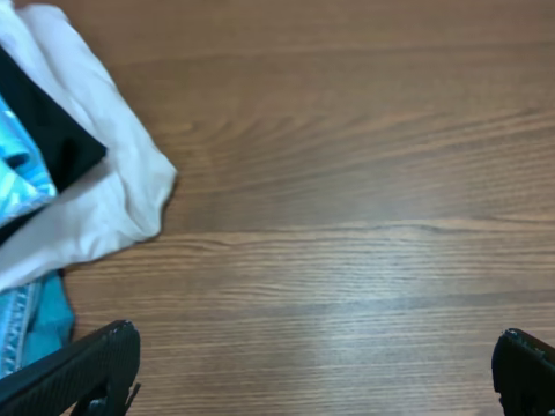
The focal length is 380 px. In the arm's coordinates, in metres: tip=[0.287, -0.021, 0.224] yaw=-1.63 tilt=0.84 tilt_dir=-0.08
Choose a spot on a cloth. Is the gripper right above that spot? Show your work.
Cloth: at (103, 215)
Spot straight below the gripper: (308, 353)
Offset right in the picture: about -0.180 m
Offset up in the picture: about 0.108 m
Picture right, in the arm's axes = (cos(yaw), sin(yaw)) = (cos(-1.63), sin(-1.63)) = (-0.059, -0.998)
Picture up, in the arm's axes = (-sin(yaw), cos(yaw)) = (0.998, -0.059)
Move = offset right * picture right + offset up * picture up = -0.180 * (-0.059, -0.998) + 0.108 * (0.998, -0.059) = (0.118, 0.173) m
Target = tip + move = (0.287, -0.021) + (0.118, 0.173) = (0.405, 0.152) m
Distance to move = sqrt(0.118^2 + 0.173^2) = 0.209 m
Lined up (within 0.02 m)? 0.209 >= 0.02, so no
